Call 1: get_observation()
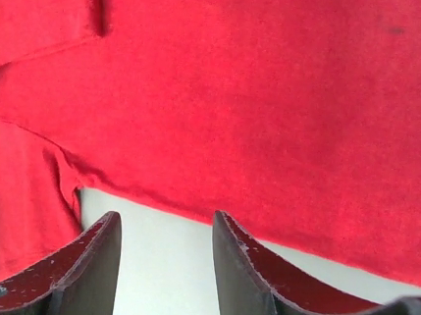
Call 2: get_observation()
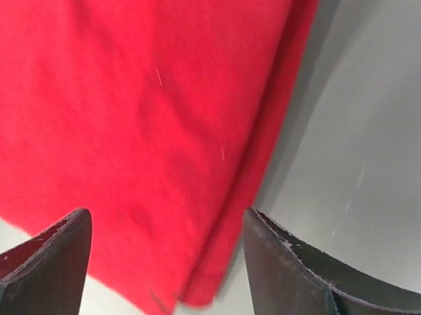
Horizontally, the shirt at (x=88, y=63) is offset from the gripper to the left.
